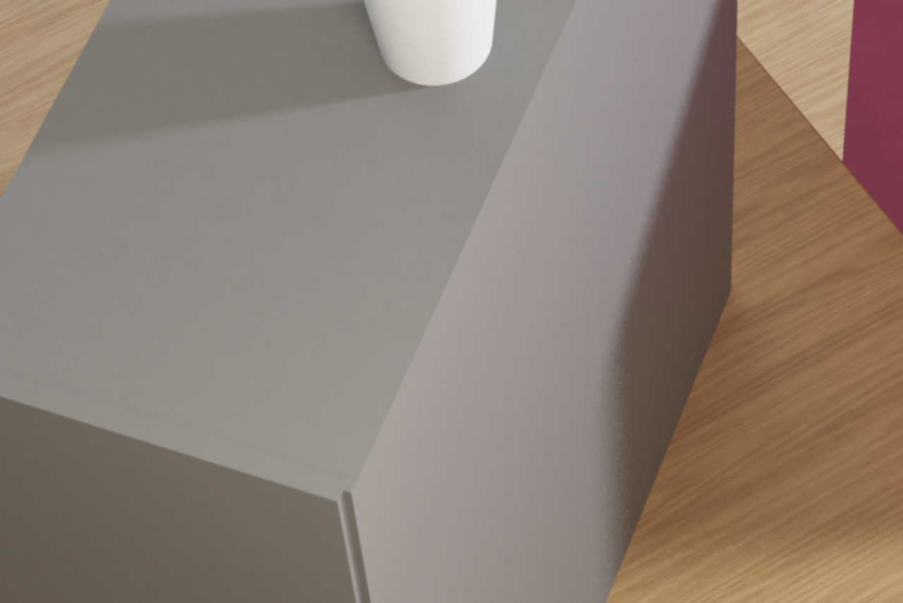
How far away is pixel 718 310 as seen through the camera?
1.90 metres

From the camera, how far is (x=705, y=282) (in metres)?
1.83

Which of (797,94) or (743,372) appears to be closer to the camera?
(743,372)

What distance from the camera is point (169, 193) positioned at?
1.31 m

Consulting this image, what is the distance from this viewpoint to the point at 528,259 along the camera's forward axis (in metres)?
1.40

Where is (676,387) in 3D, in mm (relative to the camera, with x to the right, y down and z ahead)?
(130, 50, 1837)

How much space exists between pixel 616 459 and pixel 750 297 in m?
0.23

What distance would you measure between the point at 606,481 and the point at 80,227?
49.2cm

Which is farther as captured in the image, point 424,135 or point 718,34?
point 718,34

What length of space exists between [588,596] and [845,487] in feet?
0.60

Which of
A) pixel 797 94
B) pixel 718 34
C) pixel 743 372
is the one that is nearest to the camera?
pixel 718 34

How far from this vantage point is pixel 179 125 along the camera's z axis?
4.347 ft

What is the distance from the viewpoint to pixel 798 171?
77.50 inches

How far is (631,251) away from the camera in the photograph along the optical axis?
1.60 meters

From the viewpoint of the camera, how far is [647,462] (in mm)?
1817

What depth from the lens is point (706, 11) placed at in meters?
1.62

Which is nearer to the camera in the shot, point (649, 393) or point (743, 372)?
point (649, 393)

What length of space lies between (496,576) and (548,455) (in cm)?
7.2

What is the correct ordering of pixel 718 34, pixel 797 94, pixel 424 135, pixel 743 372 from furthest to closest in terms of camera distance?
pixel 797 94 → pixel 743 372 → pixel 718 34 → pixel 424 135

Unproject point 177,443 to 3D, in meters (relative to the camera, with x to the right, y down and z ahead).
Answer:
(-0.107, 0.055, 1.240)

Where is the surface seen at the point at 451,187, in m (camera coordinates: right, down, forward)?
(0.000, -0.047, 1.299)

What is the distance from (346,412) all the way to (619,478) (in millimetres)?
522

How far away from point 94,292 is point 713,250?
621 millimetres
